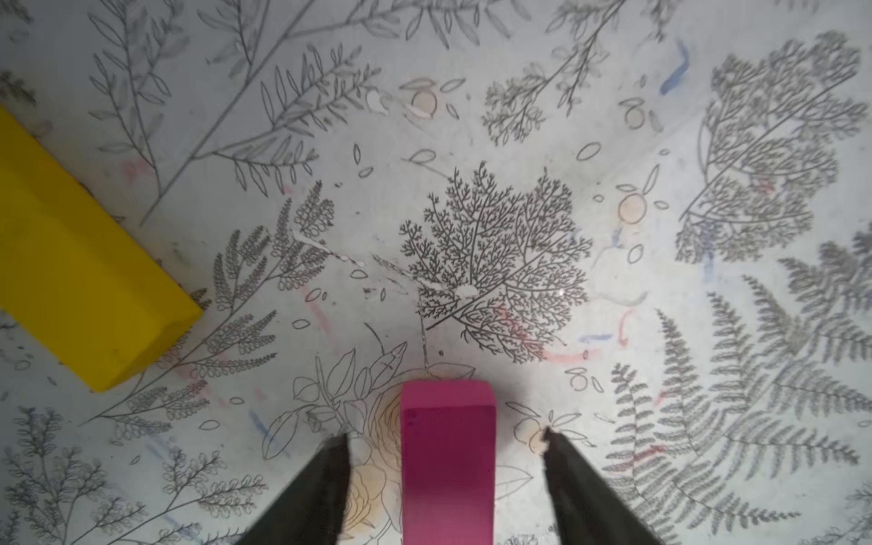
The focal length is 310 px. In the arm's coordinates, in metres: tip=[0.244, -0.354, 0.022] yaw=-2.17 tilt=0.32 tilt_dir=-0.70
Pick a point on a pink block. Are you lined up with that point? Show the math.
Pink block: pixel (448, 463)
Spot straight below the gripper: (440, 447)
Gap right in the image ~ 0.002 m
Gap up in the image ~ 0.002 m
Image right, in the arm's axes = (cos(yaw), sin(yaw)) = (cos(-2.17), sin(-2.17)) = (-0.564, -0.826)
Image up, in the arm's axes = (-sin(yaw), cos(yaw)) = (0.826, -0.564)
Move = gap right * image right + gap up * image up = 0.002 * (-0.564, -0.826) + 0.002 * (0.826, -0.564) = (0.001, -0.003) m
Goal = tip + move = (0.244, -0.354) + (0.001, -0.003) = (0.245, -0.357) m
Length of the move = sqrt(0.001**2 + (-0.003)**2) = 0.003 m
Lined up (within 0.02 m)? 0.003 < 0.02, so yes
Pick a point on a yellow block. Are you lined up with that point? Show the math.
Yellow block: pixel (79, 265)
Spot straight below the gripper: (440, 447)
Gap right in the image ~ -0.090 m
Gap up in the image ~ 0.055 m
Image right, in the arm's axes = (cos(yaw), sin(yaw)) = (cos(-2.17), sin(-2.17)) = (-0.564, -0.826)
Image up, in the arm's axes = (-sin(yaw), cos(yaw)) = (0.826, -0.564)
Move = gap right * image right + gap up * image up = -0.090 * (-0.564, -0.826) + 0.055 * (0.826, -0.564) = (0.096, 0.043) m
Goal = tip + move = (0.244, -0.354) + (0.096, 0.043) = (0.340, -0.311) m
Length of the move = sqrt(0.096**2 + 0.043**2) = 0.105 m
Lined up (within 0.02 m)? 0.105 >= 0.02, so no
